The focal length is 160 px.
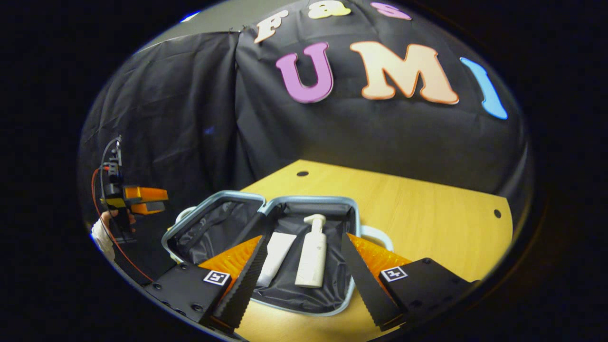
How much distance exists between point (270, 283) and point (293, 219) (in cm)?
22.0

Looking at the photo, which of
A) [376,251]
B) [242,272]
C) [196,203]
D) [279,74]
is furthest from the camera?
[196,203]

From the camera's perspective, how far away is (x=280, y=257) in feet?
0.908

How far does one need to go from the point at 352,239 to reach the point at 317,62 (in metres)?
0.689

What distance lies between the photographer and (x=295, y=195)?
1.421 feet

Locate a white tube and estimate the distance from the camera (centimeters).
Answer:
(277, 259), 27.1 centimeters

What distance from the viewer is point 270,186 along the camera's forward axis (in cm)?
62.5

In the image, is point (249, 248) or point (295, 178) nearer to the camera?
point (249, 248)

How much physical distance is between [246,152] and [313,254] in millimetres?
949

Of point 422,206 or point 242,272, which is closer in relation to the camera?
point 242,272

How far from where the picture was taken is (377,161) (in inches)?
22.57

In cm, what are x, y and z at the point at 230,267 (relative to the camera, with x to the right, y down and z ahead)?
(-5.4, 7.6, 8.3)

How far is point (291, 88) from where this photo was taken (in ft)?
1.976

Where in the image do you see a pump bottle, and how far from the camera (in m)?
(311, 259), 0.245 m

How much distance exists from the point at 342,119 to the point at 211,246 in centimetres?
64.9

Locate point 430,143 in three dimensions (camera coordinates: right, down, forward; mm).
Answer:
(448, -130, 398)

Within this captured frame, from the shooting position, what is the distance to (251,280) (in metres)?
0.082

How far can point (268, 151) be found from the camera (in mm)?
923

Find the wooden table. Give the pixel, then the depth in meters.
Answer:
[427,218], 0.319 meters

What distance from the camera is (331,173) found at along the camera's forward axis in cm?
66.5

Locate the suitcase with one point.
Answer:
(332, 304)
